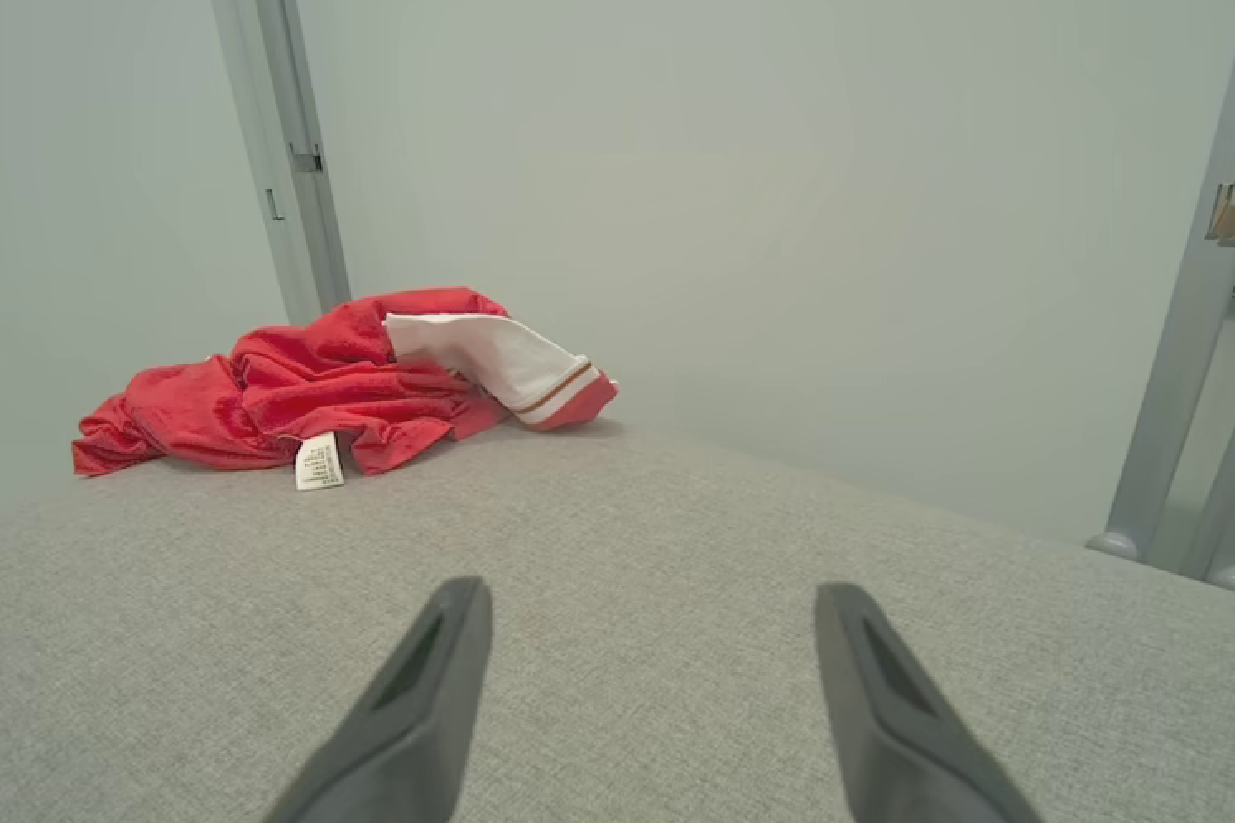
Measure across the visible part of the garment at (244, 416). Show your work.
Physical span ≈ 32.2 cm
Opposite edges: (72, 460), (548, 341)
Span in pixels = √((548 − 72)² + (460 − 341)²) = 491 px
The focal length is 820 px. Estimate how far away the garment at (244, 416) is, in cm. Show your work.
Distance = focal length × physical span ÷ span in pixels = 820 × 32.2 ÷ 491 = 53.8 cm
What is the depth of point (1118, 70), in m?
0.534
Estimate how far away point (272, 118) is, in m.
0.962
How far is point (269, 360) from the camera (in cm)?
50.6
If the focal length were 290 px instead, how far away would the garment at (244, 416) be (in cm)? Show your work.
Distance = focal length × physical span ÷ span in pixels = 290 × 32.2 ÷ 491 = 19.0 cm
